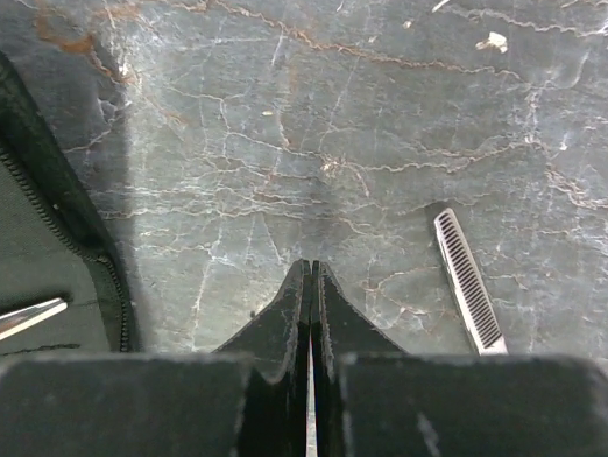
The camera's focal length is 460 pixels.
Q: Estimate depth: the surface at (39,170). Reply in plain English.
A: The range from the camera to the surface at (39,170) is 13.6 cm.
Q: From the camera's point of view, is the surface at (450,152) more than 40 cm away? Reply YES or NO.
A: NO
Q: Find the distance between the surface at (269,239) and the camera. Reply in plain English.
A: The estimated depth of the surface at (269,239) from the camera is 16.3 cm.
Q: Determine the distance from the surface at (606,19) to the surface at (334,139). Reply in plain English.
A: The 3D distance between the surface at (606,19) and the surface at (334,139) comes to 10.2 cm.
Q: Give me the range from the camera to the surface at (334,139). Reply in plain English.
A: The depth of the surface at (334,139) is 15.4 cm.
